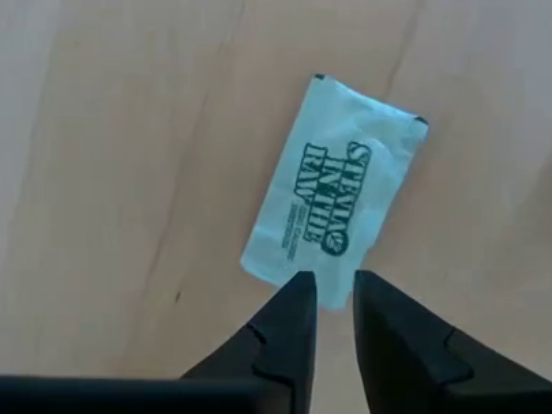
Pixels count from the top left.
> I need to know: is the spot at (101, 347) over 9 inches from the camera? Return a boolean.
False
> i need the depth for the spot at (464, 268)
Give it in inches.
I'd estimate 5.3 inches.
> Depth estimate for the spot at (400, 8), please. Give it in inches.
4.8 inches or so.
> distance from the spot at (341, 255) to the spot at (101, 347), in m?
Straight line: 0.087 meters.
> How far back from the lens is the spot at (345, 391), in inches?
The camera is 5.7 inches from the spot at (345, 391).
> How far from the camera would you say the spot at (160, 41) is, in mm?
Estimated at 127 millimeters.
